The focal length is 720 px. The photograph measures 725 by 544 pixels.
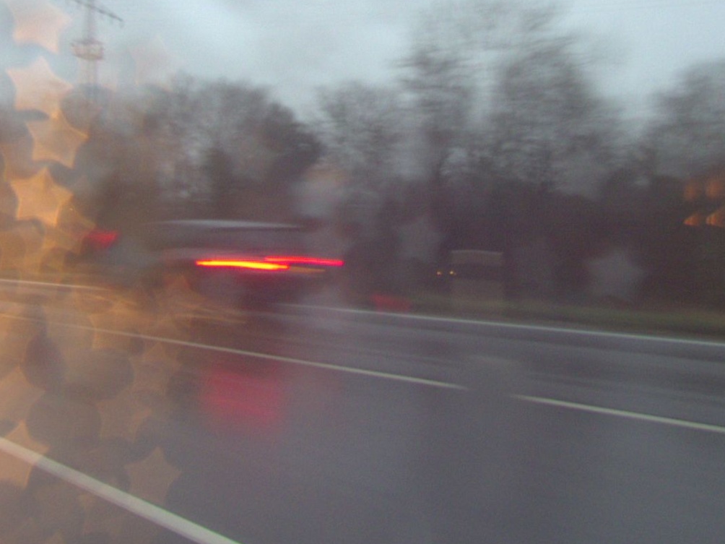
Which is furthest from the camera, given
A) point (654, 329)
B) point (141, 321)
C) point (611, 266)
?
point (611, 266)

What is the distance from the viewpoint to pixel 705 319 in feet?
33.4

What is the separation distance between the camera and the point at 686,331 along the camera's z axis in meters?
9.67

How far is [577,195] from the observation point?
20.0 m

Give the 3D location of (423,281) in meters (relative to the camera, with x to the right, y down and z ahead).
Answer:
(1.22, 0.18, 14.33)

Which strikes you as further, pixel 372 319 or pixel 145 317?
pixel 145 317

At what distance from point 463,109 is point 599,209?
310 inches

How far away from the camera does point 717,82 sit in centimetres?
2721

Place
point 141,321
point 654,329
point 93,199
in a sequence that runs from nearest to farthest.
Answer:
point 654,329
point 141,321
point 93,199

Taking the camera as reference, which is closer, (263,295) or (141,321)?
(263,295)

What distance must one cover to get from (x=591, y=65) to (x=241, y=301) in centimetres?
1545

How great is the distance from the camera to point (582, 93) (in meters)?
21.2

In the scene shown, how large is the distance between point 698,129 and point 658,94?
7608 millimetres

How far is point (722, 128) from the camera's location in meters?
18.3

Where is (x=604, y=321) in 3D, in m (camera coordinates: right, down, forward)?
(3.58, 0.69, 10.64)

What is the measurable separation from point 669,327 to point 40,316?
378 inches

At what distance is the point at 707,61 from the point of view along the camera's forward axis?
2804cm

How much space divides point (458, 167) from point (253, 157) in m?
9.51

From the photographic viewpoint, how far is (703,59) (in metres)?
28.5

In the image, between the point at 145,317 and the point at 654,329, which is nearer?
the point at 654,329

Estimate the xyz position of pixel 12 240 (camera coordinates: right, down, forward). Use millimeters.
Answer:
(-18942, -1711, 39304)

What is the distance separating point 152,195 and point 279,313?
27.5 meters

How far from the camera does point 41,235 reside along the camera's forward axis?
123 feet
